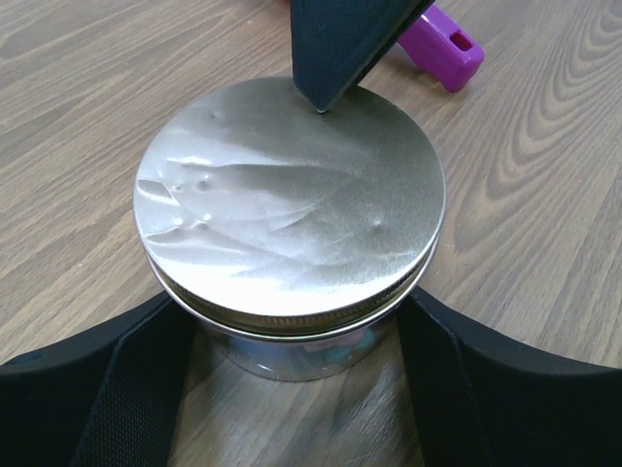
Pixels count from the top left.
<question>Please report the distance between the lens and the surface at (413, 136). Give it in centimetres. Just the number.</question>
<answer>10.4</answer>
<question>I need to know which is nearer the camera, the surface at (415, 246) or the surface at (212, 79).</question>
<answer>surface at (415, 246)</answer>
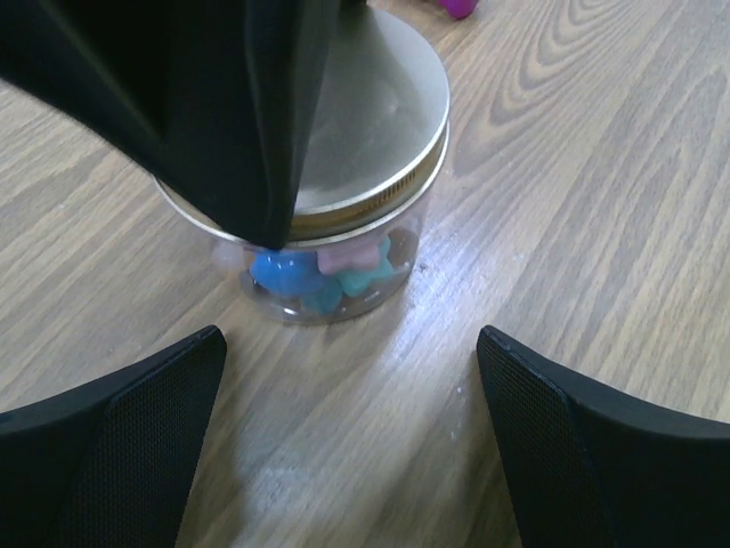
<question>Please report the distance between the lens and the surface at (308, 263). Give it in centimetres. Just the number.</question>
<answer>12.7</answer>
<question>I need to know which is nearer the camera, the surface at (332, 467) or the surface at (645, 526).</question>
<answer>surface at (645, 526)</answer>
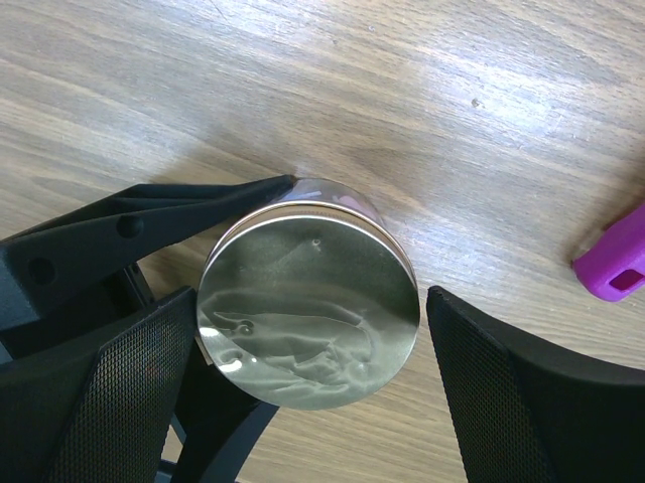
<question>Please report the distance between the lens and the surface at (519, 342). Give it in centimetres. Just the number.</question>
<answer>9.0</answer>
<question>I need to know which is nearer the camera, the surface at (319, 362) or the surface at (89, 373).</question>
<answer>surface at (89, 373)</answer>
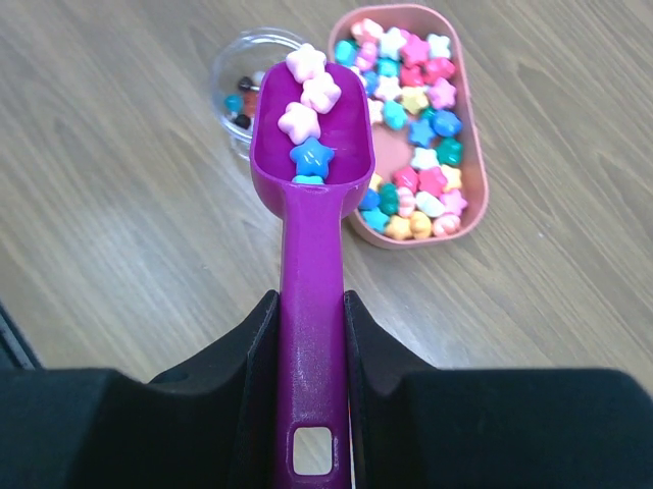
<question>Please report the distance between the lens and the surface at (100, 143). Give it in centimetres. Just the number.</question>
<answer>32.4</answer>
